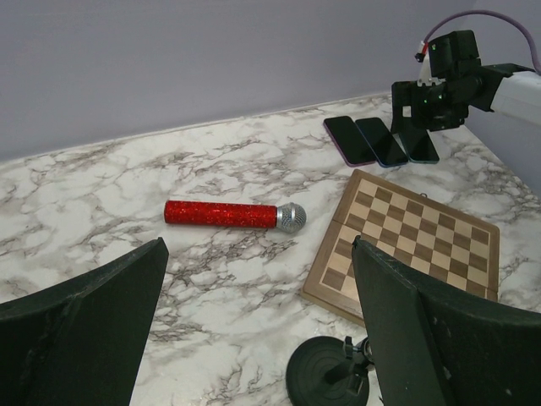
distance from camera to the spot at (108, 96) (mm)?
593 millimeters
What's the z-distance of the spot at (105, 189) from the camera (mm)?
587 millimeters
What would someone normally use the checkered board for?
Playing chess or checkers
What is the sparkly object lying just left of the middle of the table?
It is a microphone with a glittery handle.
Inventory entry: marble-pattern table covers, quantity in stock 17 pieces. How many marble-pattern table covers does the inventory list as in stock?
The inventory lists 17 pieces in stock.
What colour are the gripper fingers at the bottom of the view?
The gripper fingers are black.
